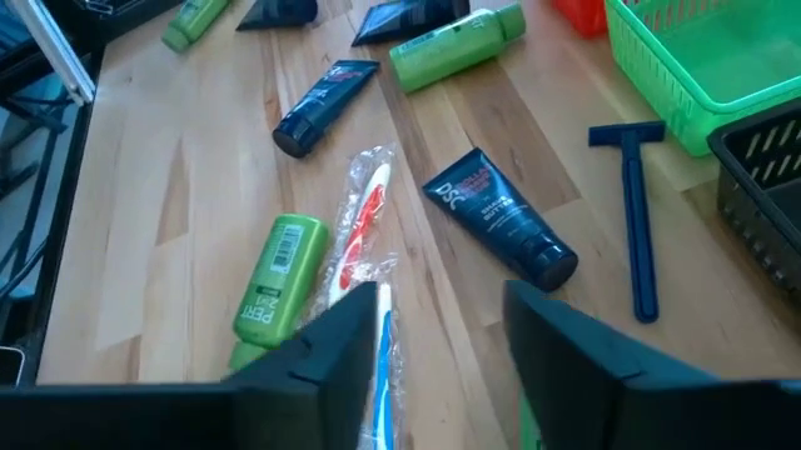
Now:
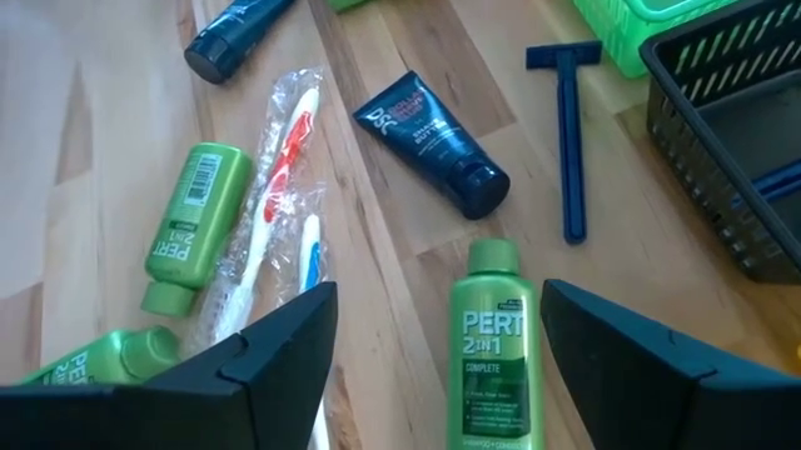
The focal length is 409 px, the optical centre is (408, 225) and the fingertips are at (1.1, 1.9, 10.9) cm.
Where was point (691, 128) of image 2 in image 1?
[760, 209]
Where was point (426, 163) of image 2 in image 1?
[495, 239]
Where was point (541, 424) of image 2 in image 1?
out of view
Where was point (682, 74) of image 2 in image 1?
[753, 158]
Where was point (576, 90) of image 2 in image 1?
[641, 170]
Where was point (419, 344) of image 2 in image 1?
[489, 418]
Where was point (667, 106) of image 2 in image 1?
[739, 191]
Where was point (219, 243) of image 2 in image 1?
[299, 308]
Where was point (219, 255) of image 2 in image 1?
[299, 320]
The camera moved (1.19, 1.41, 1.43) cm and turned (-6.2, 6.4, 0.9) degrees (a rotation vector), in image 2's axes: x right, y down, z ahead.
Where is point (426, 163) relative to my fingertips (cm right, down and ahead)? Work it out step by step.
Same point in image 1: (495, 239)
Lens distortion: small
Without the rotation = (495, 239) rotated by (6.2, -6.4, -0.9) degrees = (448, 194)
Parallax in y = 194 - 163 = 31 px
Pixels from centre = 194 - 225 = -31 px
Depth = (focal length * move down - pixels from centre * move ahead) / parallax = (409 * 1.41 - (-31) * 1.43) / 31 = (576.69 - (-44.33)) / 31 = 621.02 / 31 = 20.0 cm
Right of the camera = (x - centre x) * depth / focal length = (426 - 408) * 20.0 / 409 = 0.9 cm
Down from the camera = (y - centre y) * depth / focal length = (163 - 225) * 20.0 / 409 = -3.0 cm
From the fingertips = (right, down, depth) - fingertips = (0.9, -3.0, 20.0) - (1.1, 1.9, 10.9) = (-0.2, -4.9, 9.1) cm
Would the fingertips close on that exact spot? no
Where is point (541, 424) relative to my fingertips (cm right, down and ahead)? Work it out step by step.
Same point in image 1: out of view, so can't triangulate
Depth ~ 15.3 cm
Right of the camera = (x - centre x) * depth / focal length = (541 - 408) * 15.3 / 409 = 5.0 cm
Down from the camera = (y - centre y) * depth / focal length = (424 - 225) * 15.3 / 409 = 7.4 cm
From the fingertips = (right, down, depth) - fingertips = (5.0, 7.4, 15.3) - (1.1, 1.9, 10.9) = (3.9, 5.5, 4.4) cm
Would the fingertips close on that exact spot? no
